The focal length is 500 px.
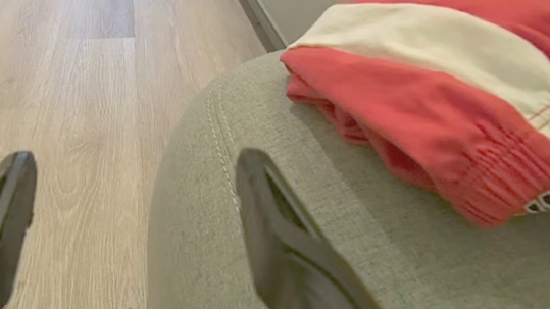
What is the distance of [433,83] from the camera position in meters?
0.202

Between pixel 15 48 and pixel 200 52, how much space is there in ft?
1.381

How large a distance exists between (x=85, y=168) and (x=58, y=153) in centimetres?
6.2

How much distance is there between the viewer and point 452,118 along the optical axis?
196 mm

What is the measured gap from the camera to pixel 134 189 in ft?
2.413

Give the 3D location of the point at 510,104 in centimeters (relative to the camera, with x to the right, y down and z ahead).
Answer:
(7.5, -1.8, 19.3)

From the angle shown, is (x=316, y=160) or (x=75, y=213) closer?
(x=316, y=160)

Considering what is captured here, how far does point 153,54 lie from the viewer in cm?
107.5

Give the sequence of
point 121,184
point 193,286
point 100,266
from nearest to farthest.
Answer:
1. point 193,286
2. point 100,266
3. point 121,184

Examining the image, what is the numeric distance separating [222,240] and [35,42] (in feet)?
3.330

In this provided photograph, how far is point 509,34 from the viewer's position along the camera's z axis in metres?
0.210

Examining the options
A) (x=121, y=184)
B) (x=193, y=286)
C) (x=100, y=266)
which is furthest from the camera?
(x=121, y=184)

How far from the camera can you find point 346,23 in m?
0.259

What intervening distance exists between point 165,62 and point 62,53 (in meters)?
0.235

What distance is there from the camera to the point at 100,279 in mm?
606

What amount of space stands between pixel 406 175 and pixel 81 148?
664 mm

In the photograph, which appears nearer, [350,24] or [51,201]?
[350,24]

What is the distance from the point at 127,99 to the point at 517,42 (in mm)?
801

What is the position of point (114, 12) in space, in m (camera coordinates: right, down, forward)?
(-0.400, -0.361, 1.236)

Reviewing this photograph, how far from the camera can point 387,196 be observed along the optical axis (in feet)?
0.775

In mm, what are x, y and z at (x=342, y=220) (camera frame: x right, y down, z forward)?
(26, 26, 229)

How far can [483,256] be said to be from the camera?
210 millimetres

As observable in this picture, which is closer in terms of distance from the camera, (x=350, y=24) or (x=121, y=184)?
(x=350, y=24)
